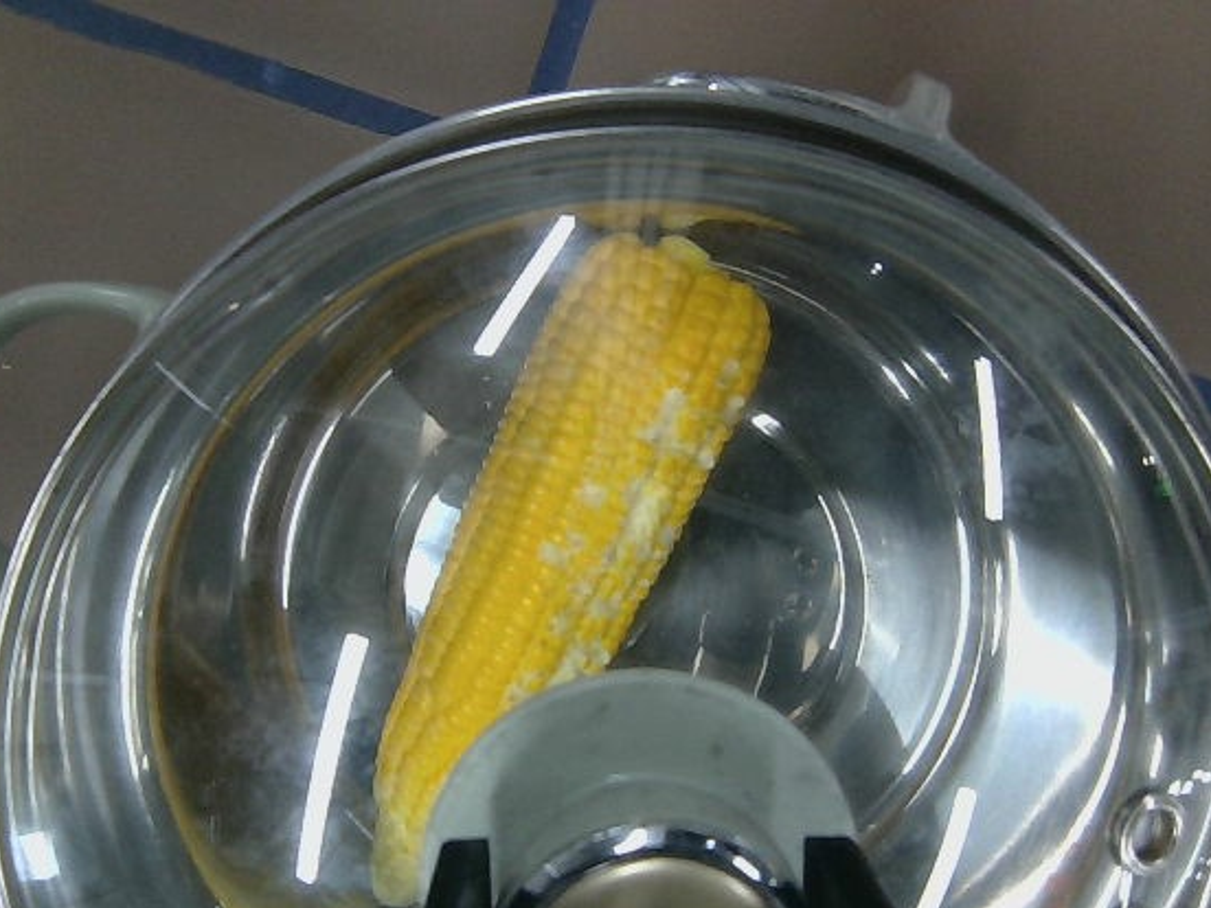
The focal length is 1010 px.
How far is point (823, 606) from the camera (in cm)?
28.7
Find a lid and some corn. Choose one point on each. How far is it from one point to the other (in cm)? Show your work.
Lid: at (964, 549), depth ≈ 26.1 cm
Corn: at (646, 356), depth ≈ 22.0 cm
Offset across the image ≈ 9.5 cm
Depth offset = 26.1 − 22.0 = 4.1 cm
Total distance = √(offset across the image² + depth offset²) = √(9.5² + 4.1²) = 10.3 cm
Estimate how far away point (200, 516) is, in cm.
21.7
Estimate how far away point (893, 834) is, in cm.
27.6
